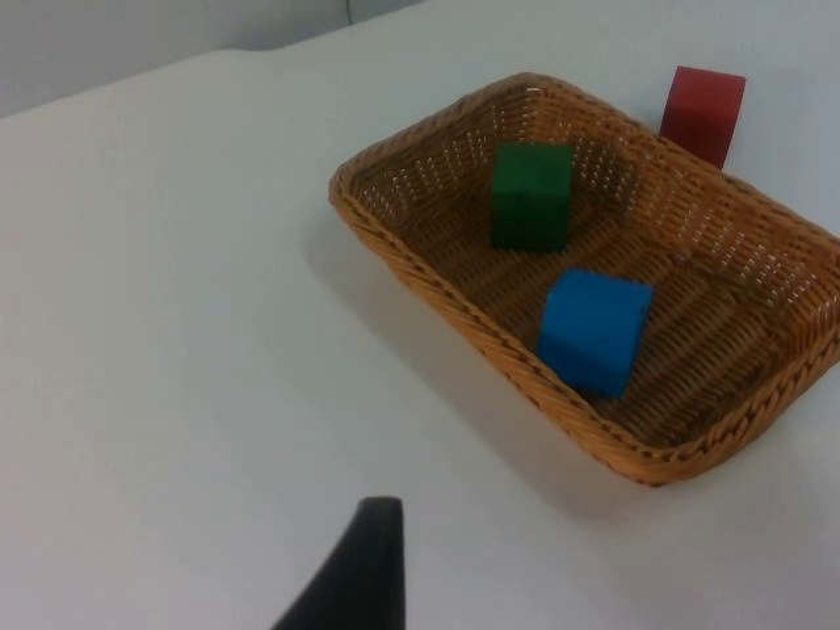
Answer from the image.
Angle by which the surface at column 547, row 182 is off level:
2°
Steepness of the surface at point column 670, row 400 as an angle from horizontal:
1°
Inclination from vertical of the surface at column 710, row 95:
89°
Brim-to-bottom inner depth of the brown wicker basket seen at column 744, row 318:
0.055 metres
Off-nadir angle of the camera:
41°
